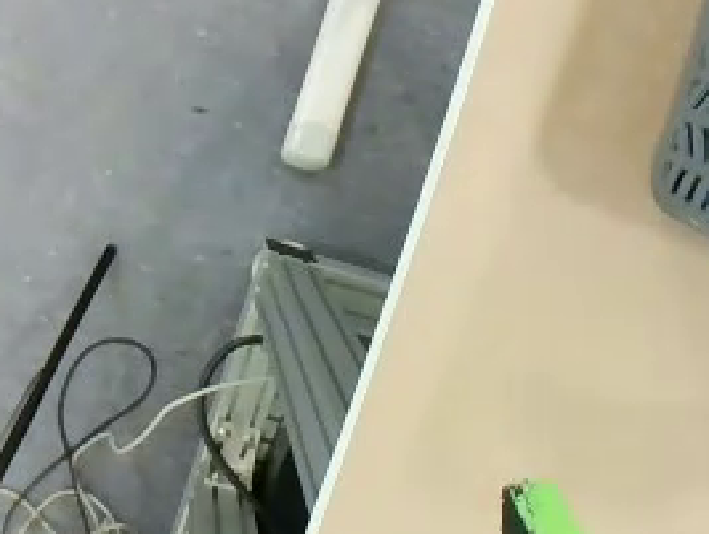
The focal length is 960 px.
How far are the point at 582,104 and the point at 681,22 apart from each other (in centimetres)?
5.2

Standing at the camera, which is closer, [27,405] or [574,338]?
[574,338]

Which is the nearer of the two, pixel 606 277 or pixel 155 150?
pixel 606 277

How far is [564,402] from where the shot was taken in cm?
37.6

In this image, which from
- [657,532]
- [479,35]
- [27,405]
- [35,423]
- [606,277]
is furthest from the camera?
[35,423]

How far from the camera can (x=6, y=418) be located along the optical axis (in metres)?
1.23

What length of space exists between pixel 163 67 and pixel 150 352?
372mm

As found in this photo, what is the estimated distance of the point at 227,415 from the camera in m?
1.17

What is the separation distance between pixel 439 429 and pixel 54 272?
924mm

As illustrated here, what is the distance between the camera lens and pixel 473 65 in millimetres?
334

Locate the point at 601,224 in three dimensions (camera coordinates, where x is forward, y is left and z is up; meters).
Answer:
(0.359, -0.095, 0.016)

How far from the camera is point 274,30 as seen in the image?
3.830 feet

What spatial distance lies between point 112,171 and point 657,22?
36.58 inches

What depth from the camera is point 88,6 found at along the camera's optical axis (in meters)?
1.12

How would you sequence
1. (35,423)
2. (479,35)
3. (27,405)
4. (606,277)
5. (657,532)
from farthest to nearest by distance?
(35,423) → (27,405) → (657,532) → (606,277) → (479,35)

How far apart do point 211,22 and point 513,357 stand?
2.904 feet

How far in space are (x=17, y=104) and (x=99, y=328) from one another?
30.9 centimetres

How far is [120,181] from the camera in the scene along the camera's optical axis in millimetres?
1178

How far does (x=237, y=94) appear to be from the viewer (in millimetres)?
1178

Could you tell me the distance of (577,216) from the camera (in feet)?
1.17

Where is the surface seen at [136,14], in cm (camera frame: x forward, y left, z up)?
(113.1, 26.5, 31.1)

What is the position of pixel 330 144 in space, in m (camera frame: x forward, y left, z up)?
(1.196, 0.029, 0.153)

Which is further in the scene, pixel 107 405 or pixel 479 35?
pixel 107 405
